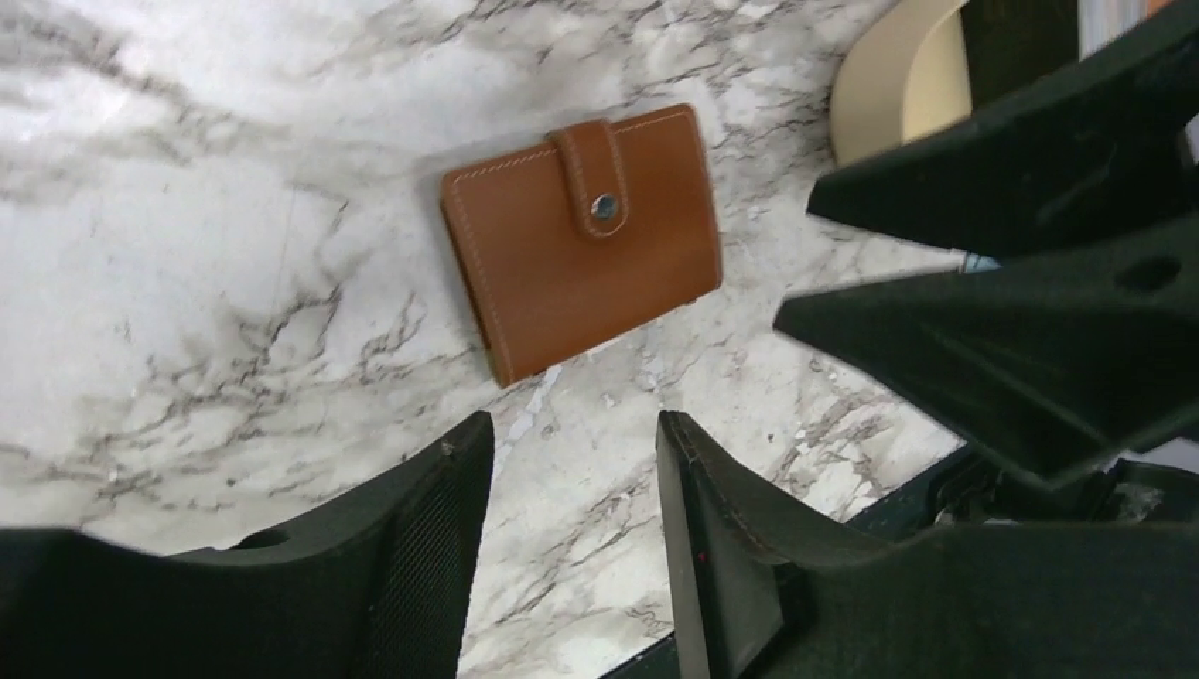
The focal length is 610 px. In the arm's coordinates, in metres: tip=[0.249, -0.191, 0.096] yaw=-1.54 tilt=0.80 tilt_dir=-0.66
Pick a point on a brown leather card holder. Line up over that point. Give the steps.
Brown leather card holder: pixel (580, 215)
Spot straight below the gripper: (450, 340)
Gap right in the image ≈ 0.041 m
Gap up in the image ≈ 0.043 m
Image right, in the arm's axes = (cos(yaw), sin(yaw)) = (cos(-1.54), sin(-1.54)) = (0.031, -1.000)
Image up, in the arm's axes = (-sin(yaw), cos(yaw)) = (1.000, 0.031)
Move = gap right × image right + gap up × image up = 0.041 × (0.031, -1.000) + 0.043 × (1.000, 0.031) = (0.044, -0.040) m
Goal = tip + move = (0.249, -0.191) + (0.044, -0.040) = (0.293, -0.231) m
Length of the move = √(0.044² + (-0.040)²) = 0.059 m
Lined up already (within 0.02 m)? 0.059 ≥ 0.02, so no
